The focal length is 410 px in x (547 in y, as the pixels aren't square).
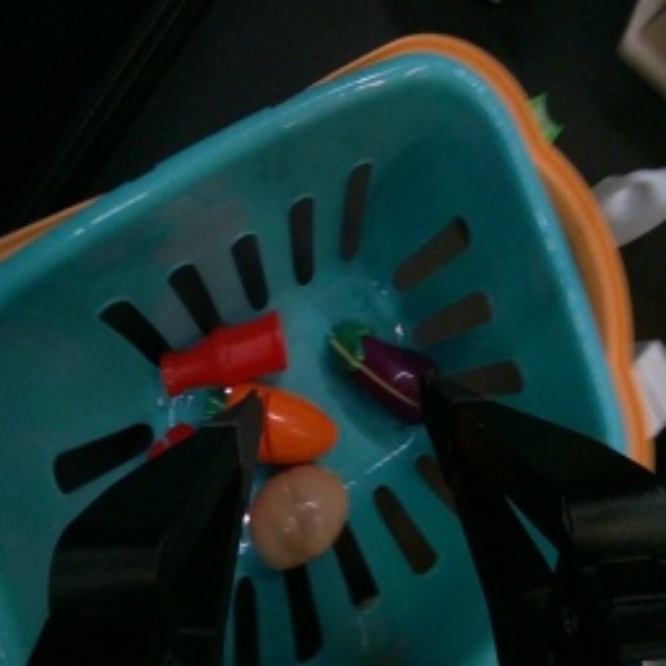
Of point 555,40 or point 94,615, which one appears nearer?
point 94,615

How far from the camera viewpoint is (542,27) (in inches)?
13.00

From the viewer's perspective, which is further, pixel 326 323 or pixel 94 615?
pixel 326 323

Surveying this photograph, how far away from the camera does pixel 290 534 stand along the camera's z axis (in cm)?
23.2

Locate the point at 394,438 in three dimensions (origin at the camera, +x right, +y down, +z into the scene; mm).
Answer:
(42, 54, 287)

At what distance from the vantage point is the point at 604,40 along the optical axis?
0.34 m

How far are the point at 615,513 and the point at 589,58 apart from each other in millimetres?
366

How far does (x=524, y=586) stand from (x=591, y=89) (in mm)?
348

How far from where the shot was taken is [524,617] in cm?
9.9

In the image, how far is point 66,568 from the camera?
0.226ft

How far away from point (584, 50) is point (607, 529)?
368 mm

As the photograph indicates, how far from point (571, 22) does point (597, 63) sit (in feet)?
0.11

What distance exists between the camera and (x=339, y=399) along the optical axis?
285mm

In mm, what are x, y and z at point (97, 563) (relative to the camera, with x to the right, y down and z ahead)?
(-40, 29, 69)

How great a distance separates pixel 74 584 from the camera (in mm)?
68

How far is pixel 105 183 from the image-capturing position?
27.1 cm
